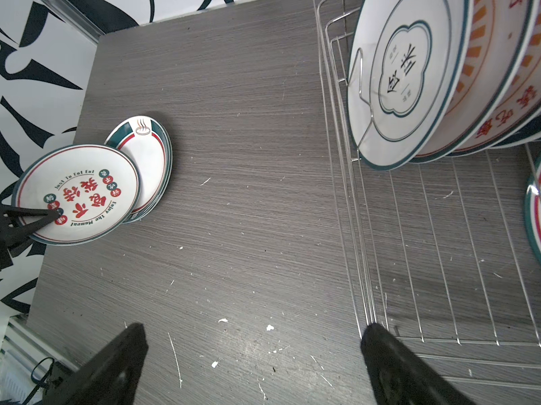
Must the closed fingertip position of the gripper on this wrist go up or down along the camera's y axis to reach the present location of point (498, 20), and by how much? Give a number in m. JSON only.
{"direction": "up", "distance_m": 0.148}

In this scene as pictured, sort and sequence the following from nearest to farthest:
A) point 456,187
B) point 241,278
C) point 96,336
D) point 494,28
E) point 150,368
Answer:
point 494,28
point 456,187
point 241,278
point 150,368
point 96,336

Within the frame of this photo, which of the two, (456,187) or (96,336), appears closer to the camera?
(456,187)

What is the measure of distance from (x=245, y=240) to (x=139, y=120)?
1.034ft

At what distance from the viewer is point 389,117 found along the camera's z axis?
0.232 metres

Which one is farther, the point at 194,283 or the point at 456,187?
the point at 194,283

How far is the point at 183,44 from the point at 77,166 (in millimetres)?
315

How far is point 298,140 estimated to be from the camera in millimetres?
350

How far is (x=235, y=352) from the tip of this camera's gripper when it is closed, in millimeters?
283

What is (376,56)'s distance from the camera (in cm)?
24.8

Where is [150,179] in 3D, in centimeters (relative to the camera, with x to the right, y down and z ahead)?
(-23.2, -4.1, 42.1)

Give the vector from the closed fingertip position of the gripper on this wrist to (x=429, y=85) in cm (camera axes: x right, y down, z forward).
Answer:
(12.7, -13.4, 8.7)

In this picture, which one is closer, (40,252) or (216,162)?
(216,162)

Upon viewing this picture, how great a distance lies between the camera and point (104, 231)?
0.375 m

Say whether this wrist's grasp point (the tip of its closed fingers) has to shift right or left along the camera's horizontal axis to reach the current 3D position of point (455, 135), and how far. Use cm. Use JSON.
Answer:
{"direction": "right", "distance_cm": 14.2}

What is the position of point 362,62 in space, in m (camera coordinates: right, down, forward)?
(0.103, -0.148, 0.265)

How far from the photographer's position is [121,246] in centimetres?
43.3

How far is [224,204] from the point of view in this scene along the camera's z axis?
14.69 inches

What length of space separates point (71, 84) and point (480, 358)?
93.8cm

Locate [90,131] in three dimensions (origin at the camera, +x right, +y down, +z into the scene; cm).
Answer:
(-44.1, -16.3, 52.7)

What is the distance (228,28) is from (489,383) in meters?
0.602

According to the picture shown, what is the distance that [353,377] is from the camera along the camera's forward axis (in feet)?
0.906

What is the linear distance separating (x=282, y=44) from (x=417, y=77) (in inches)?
10.58

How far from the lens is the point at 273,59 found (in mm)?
390

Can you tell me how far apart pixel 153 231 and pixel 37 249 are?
0.421 meters

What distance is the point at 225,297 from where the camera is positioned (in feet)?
1.133

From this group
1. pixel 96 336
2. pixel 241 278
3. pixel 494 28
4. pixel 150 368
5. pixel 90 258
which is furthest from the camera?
pixel 90 258
